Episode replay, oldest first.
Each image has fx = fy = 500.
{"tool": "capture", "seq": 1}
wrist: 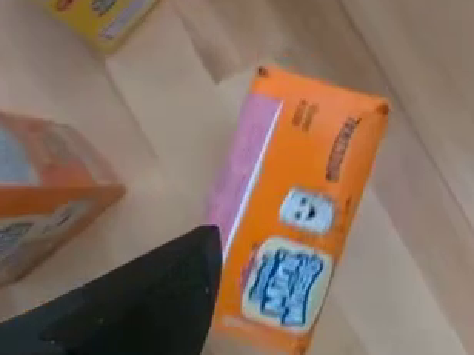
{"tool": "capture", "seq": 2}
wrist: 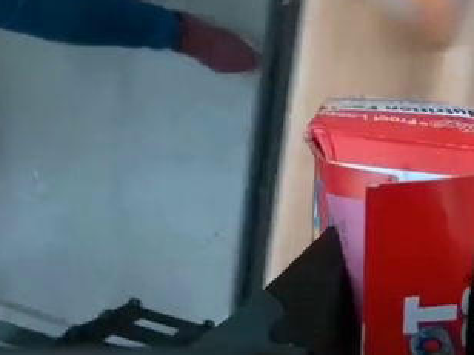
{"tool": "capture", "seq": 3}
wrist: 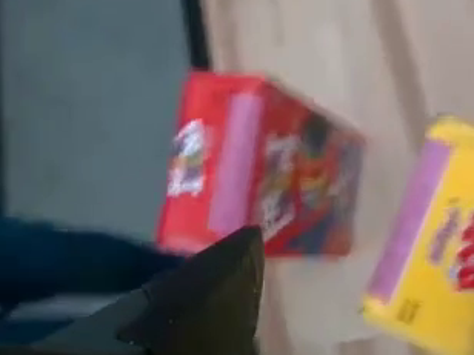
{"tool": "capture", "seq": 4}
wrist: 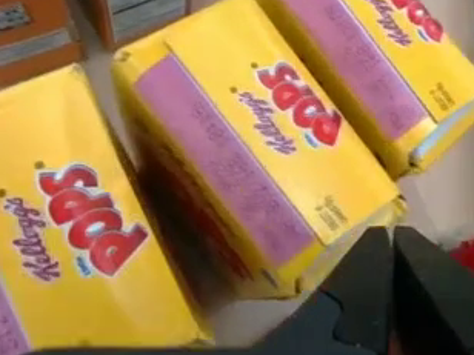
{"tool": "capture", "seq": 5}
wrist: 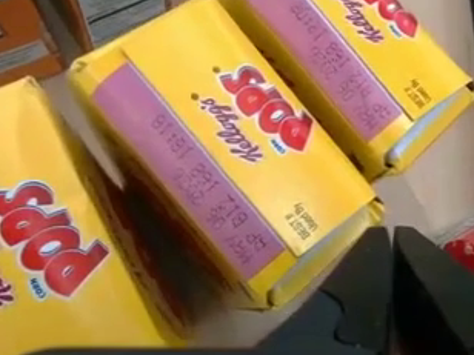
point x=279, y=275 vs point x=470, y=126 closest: point x=279, y=275
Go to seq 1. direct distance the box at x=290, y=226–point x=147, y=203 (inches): 5
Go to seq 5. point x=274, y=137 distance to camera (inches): 5
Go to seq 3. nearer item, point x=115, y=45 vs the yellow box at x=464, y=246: yellow box at x=464, y=246
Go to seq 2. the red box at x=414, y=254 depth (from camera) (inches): 3
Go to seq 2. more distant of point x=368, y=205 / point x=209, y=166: point x=209, y=166
